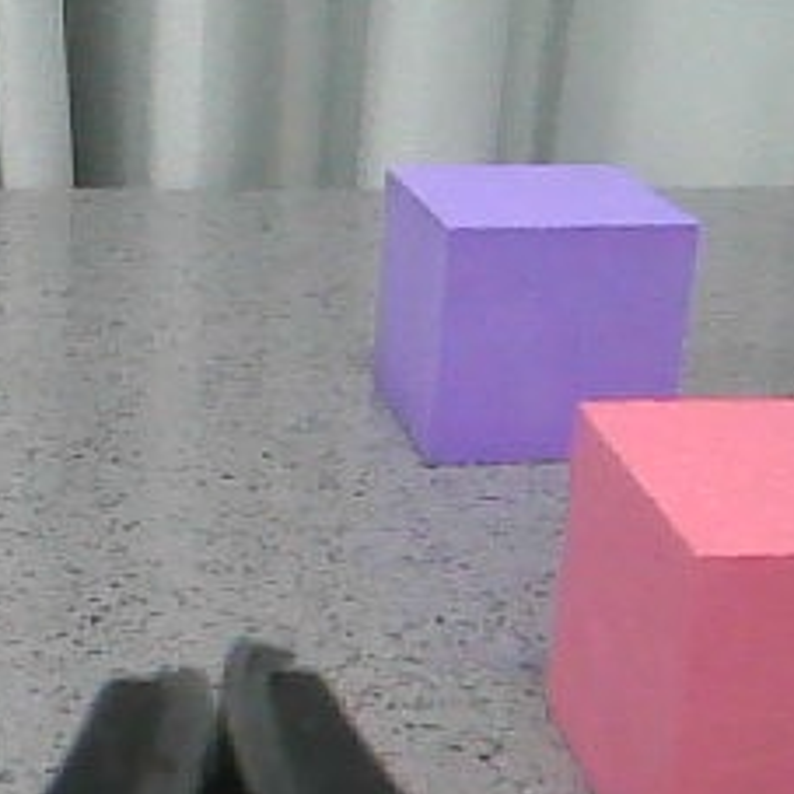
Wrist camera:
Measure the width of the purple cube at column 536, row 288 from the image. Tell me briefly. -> Measured across, the purple cube at column 536, row 288 comes to 8 centimeters.
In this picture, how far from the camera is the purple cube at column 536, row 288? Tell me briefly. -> Looking through the camera, the purple cube at column 536, row 288 is about 40 centimeters away.
